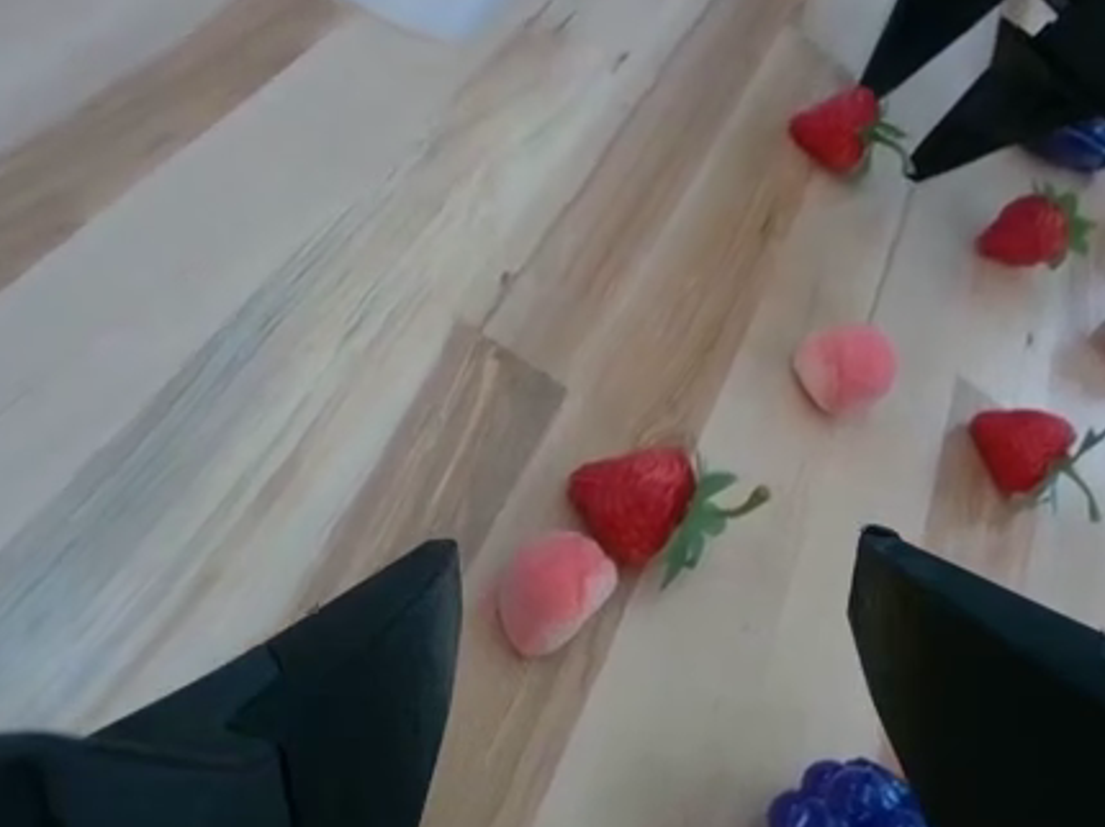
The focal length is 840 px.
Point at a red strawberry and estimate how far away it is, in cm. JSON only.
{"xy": [1042, 229], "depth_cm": 36.5}
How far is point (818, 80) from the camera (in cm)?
39.1
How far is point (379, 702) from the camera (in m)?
0.075
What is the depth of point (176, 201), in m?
0.229
